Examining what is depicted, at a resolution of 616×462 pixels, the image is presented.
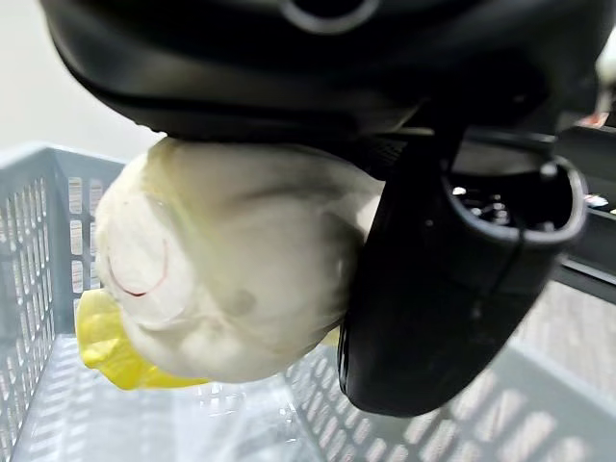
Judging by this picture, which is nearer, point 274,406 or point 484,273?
point 484,273

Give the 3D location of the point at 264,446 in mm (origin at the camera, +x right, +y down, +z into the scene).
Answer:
(-53, 176, 256)

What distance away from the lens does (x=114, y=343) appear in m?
0.12

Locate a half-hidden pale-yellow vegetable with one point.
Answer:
[222,279]

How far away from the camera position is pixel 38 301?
23.4 cm

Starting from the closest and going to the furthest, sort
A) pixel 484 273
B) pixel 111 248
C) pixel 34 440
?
pixel 484 273, pixel 111 248, pixel 34 440

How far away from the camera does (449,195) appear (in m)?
0.05

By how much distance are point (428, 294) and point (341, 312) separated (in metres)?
0.03

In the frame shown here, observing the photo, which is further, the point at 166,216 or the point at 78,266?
the point at 78,266

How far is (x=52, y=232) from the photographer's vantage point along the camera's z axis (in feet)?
0.80

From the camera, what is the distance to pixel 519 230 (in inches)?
1.89

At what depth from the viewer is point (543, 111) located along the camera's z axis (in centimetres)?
5.2

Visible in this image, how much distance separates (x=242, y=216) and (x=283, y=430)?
27.1 centimetres

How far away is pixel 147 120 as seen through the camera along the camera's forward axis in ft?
0.21

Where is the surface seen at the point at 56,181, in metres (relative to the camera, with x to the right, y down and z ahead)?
(-0.223, -0.053, 0.241)

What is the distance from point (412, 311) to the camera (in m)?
0.06

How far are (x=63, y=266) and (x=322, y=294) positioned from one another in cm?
30.2

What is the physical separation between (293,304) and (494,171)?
0.05m
